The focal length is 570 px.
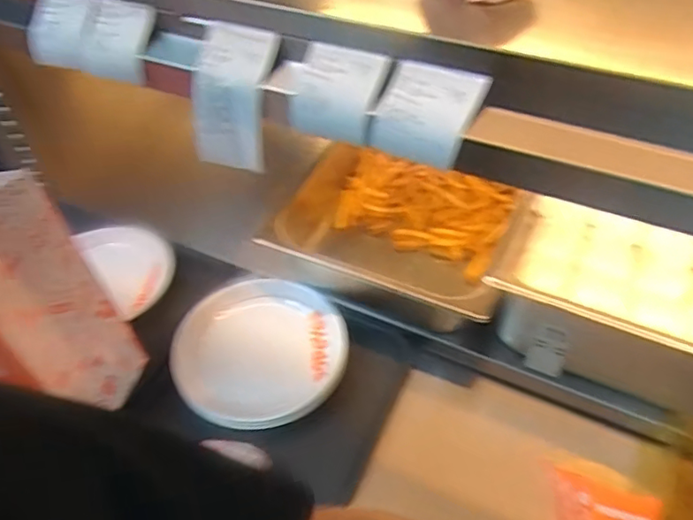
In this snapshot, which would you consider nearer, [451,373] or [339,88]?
[339,88]

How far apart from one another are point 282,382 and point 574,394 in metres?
0.375

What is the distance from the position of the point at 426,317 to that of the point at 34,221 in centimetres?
47.2

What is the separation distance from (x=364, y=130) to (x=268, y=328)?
34.6 cm

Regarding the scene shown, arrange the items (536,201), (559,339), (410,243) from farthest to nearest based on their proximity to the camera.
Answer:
(410,243) → (536,201) → (559,339)

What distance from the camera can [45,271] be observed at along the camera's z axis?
0.593 meters

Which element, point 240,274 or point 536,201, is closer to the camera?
point 536,201

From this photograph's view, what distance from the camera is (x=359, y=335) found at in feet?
2.626

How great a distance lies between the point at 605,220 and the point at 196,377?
0.568 metres

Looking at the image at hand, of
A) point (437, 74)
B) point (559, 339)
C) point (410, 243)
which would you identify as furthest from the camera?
point (410, 243)

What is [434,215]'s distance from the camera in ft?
2.978

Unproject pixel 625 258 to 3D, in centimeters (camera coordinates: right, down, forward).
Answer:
(36.9, -0.2, 75.3)

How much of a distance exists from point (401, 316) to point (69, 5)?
535 millimetres

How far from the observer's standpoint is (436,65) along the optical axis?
50.6 centimetres

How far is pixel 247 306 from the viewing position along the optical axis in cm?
79.5

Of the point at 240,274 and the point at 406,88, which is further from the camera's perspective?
the point at 240,274

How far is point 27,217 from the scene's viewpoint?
0.554m

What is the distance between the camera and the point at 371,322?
0.782m

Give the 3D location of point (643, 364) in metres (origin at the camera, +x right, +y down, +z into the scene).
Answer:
(0.348, 0.123, 0.667)

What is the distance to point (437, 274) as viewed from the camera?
0.832 m

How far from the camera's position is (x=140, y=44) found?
0.655 m

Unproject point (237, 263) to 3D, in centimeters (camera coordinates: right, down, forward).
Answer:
(-16.9, 0.6, 87.9)

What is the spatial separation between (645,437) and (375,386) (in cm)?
33.9
